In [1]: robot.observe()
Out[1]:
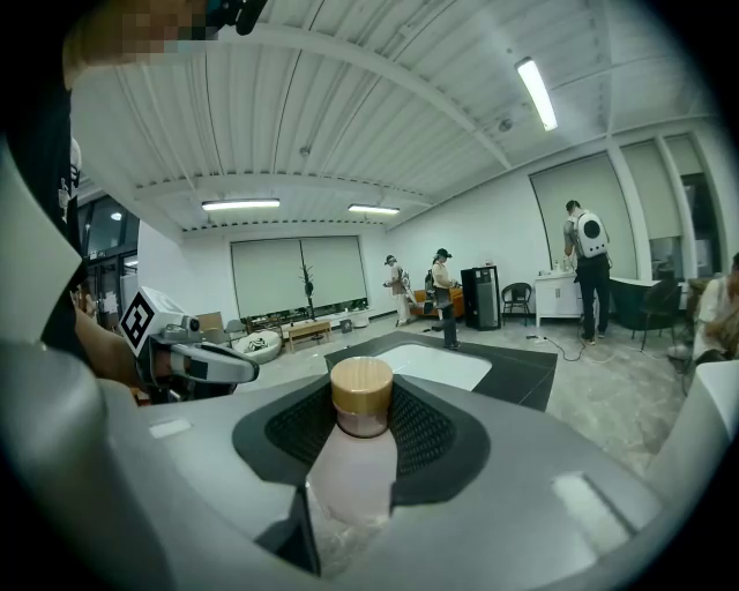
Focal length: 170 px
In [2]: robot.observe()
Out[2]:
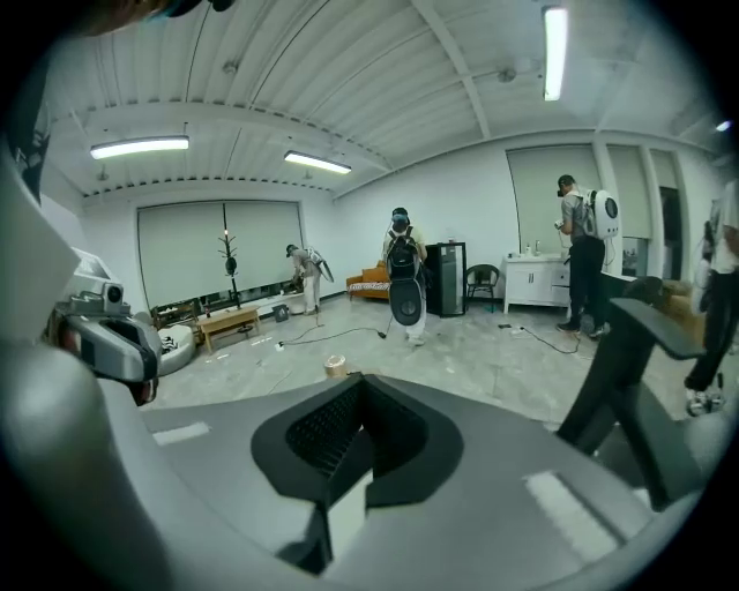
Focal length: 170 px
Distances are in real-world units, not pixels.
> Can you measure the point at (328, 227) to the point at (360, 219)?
0.93 m
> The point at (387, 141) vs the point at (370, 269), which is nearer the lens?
The point at (387, 141)
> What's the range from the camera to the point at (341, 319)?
2.85 m
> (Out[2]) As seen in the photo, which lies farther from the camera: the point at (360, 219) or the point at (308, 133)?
The point at (360, 219)
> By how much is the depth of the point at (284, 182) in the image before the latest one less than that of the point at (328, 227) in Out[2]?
2.23 m
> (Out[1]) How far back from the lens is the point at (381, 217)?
4.80 m
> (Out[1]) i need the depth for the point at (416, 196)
3.46 m
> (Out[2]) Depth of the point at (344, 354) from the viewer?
1.76 m
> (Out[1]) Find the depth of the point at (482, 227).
3.03 m
